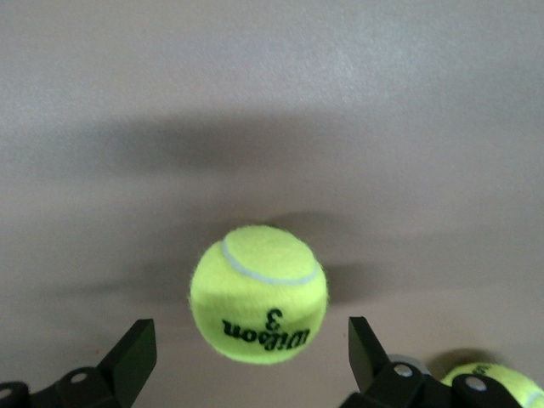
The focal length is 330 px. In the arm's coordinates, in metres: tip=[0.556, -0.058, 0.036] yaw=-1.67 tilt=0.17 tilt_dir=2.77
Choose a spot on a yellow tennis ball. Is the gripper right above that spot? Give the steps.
Yellow tennis ball: at (259, 293)
Spot straight below the gripper: (252, 325)
Offset right in the picture ~ 0.005 m
Offset up in the picture ~ 0.027 m
Picture right, in the arm's axes = (cos(yaw), sin(yaw)) = (cos(-1.67), sin(-1.67)) = (-0.099, -0.995)
Picture up, in the arm's axes = (-sin(yaw), cos(yaw)) = (0.995, -0.099)
Move = offset right * picture right + offset up * picture up = 0.005 * (-0.099, -0.995) + 0.027 * (0.995, -0.099) = (0.026, -0.008) m
New position = tip + move = (0.556, -0.058) + (0.026, -0.008) = (0.582, -0.066) m
Length of the move = sqrt(0.026**2 + (-0.008)**2) = 0.027 m
Lined up (within 0.02 m)? 0.027 >= 0.02, so no
